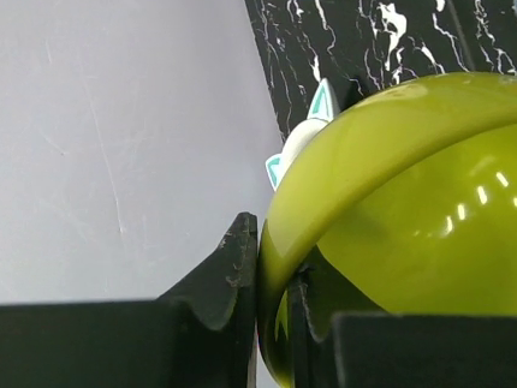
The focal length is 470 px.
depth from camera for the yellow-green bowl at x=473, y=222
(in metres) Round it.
It's about 0.17 m away.
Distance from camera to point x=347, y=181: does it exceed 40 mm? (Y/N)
Y.
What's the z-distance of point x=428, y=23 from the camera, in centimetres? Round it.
36 cm from the camera.
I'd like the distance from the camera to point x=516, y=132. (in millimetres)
148 mm.
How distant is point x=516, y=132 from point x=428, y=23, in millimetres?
Close to 243 mm.
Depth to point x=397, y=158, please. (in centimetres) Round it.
Estimated at 9 cm.
